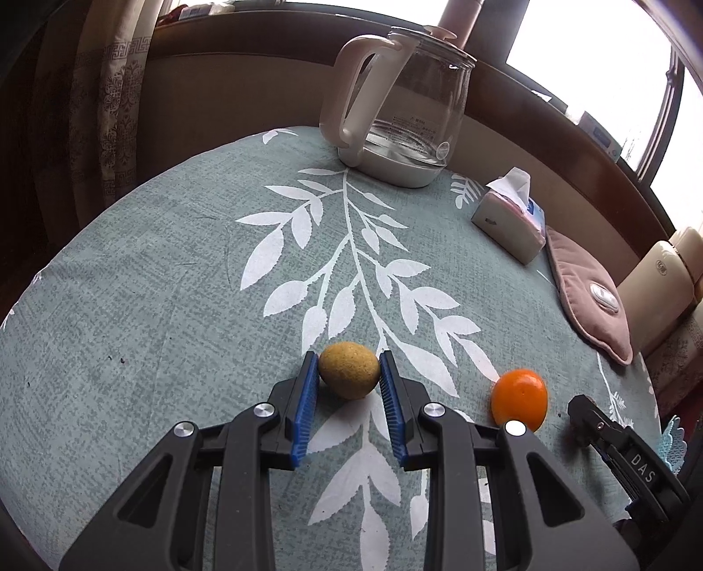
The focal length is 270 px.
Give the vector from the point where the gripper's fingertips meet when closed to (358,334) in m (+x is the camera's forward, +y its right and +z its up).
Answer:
(0.015, 0.005, 0.011)

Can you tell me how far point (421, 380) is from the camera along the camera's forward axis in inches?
5.46

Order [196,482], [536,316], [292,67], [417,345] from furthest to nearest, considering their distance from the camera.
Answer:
1. [292,67]
2. [536,316]
3. [417,345]
4. [196,482]

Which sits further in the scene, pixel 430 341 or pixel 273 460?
pixel 430 341

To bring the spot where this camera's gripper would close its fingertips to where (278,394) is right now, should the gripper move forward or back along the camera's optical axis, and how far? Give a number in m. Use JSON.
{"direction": "back", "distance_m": 0.043}

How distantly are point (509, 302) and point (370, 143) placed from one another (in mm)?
223

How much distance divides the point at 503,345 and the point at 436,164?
0.23 m

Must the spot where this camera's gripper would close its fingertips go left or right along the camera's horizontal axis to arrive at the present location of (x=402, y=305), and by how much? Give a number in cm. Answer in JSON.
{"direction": "right", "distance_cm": 3.4}

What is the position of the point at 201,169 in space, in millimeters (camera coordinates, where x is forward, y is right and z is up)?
(189, -125, 103)

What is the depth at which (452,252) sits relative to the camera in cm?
22.3

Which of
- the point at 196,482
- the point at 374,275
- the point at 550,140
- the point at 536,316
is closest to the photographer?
the point at 196,482

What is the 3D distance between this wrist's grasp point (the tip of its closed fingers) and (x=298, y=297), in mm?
45

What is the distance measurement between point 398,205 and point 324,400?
201mm

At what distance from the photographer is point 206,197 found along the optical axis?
17.1cm

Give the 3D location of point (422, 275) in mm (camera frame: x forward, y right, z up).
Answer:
(193, 54, 11)

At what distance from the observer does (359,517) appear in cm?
8.5

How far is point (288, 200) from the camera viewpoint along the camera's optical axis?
0.20 metres

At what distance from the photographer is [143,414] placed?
8.1 centimetres

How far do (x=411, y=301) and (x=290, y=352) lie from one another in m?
0.09

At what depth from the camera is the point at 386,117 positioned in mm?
267

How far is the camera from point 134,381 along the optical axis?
0.09 m

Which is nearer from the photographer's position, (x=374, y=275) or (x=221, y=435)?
(x=221, y=435)

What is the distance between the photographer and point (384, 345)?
147 mm

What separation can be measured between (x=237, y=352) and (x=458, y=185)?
380mm

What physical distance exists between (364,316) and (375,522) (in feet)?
0.36

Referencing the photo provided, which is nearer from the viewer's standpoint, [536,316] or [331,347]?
[331,347]

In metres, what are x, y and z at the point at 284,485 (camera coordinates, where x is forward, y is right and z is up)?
(0.087, -0.026, -0.079)
